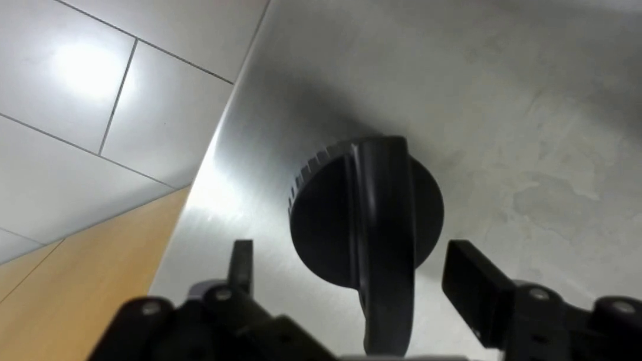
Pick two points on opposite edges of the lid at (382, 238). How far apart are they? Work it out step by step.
Real size: about 6.0 cm
Edges: (323, 280), (441, 198)
Apparent size = sqrt((441 - 323)^2 + (280 - 198)^2) = 144 px
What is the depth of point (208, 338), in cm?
11.5
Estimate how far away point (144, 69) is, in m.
1.06
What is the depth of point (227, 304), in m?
0.12
